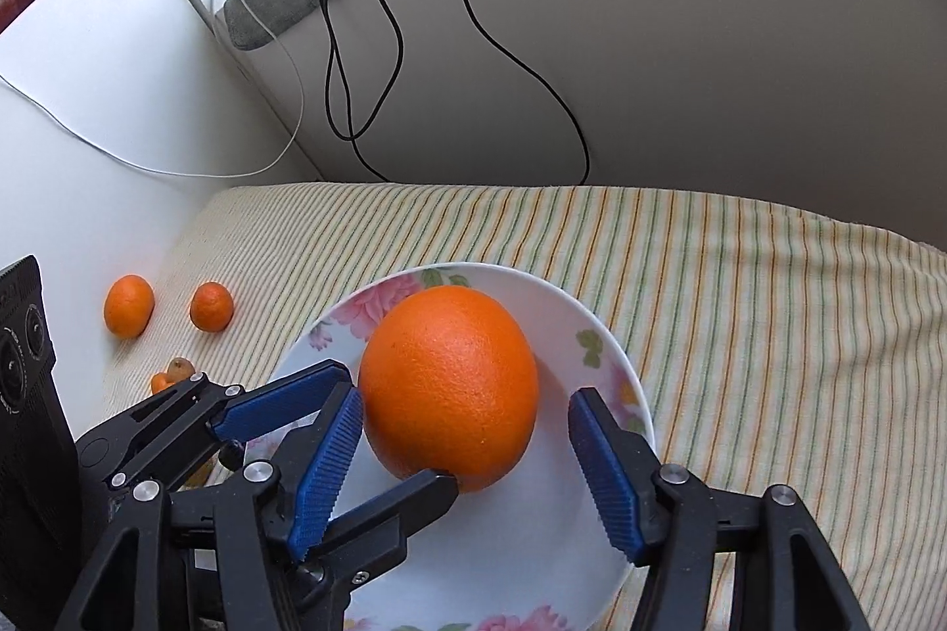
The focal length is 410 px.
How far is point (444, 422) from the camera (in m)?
0.110
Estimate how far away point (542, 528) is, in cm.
12.8
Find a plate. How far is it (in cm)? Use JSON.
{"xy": [492, 630], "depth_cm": 10.1}
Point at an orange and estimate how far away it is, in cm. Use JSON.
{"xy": [450, 387], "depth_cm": 11.3}
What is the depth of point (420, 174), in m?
0.476
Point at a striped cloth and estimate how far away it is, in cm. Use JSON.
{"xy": [755, 302], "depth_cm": 14.8}
